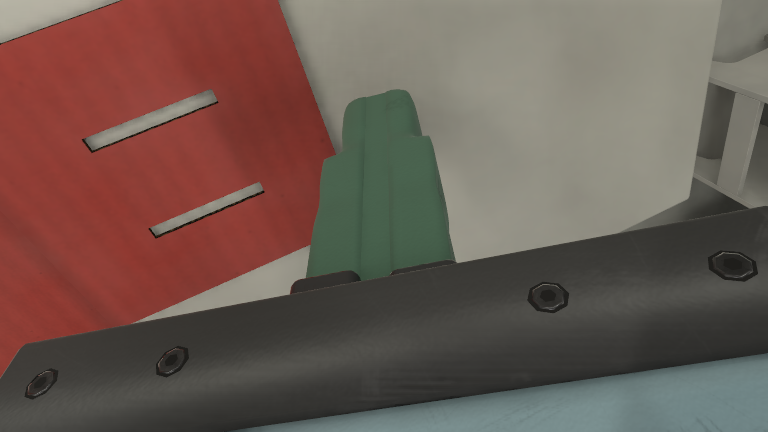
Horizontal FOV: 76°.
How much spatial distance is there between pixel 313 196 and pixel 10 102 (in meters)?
0.094

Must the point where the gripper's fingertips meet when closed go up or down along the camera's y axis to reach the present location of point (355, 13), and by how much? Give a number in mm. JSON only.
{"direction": "up", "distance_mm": 36}

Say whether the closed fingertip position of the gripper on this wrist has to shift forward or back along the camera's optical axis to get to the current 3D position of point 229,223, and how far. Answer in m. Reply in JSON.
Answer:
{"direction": "forward", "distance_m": 0.028}

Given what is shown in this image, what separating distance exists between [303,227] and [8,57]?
102 millimetres

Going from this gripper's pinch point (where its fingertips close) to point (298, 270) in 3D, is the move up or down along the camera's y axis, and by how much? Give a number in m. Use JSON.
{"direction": "down", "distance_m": 0.051}

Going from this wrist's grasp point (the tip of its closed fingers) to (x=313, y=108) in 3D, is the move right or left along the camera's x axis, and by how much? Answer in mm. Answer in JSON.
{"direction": "left", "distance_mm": 24}

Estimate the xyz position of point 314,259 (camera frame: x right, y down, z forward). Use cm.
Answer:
(-1.3, 0.8, 9.5)

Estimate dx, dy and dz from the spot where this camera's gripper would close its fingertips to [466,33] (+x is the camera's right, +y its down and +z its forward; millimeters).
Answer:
(29, -36, 23)

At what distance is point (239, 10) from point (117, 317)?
0.121 m

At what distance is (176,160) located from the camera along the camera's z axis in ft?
0.523

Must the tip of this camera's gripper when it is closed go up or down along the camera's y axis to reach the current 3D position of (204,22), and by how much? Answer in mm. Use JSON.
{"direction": "up", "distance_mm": 27}

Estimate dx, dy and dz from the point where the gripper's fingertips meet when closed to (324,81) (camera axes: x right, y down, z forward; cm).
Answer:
(-2.0, -1.7, 1.5)

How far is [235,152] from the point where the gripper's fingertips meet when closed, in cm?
5.3

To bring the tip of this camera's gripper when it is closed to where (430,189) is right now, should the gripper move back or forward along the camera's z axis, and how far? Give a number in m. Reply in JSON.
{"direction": "back", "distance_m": 0.048}

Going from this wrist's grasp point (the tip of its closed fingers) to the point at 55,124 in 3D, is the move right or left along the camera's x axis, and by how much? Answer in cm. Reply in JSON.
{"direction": "left", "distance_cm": 9.5}

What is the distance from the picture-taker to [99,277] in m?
0.172

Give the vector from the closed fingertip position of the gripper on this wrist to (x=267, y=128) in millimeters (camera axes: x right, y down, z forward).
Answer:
(-39, -1, 14)

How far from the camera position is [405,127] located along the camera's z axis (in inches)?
4.92

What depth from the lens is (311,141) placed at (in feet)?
0.565

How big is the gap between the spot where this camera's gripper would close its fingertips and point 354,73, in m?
0.028
